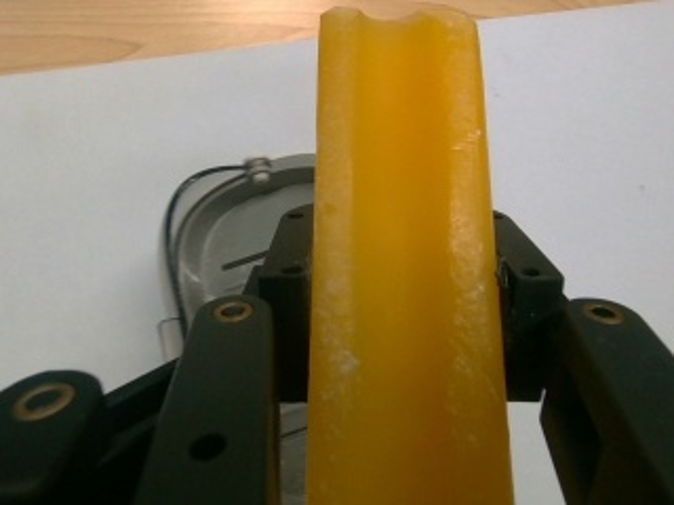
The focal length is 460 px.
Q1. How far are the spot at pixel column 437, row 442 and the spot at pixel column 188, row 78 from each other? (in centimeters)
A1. 21.7 cm

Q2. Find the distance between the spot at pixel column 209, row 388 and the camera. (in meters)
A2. 0.061 m

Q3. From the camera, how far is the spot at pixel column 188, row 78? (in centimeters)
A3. 23.0 cm

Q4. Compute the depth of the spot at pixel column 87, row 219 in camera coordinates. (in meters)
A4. 0.203 m

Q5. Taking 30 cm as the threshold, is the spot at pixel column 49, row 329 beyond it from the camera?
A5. nope

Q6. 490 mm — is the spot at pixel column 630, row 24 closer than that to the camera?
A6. yep

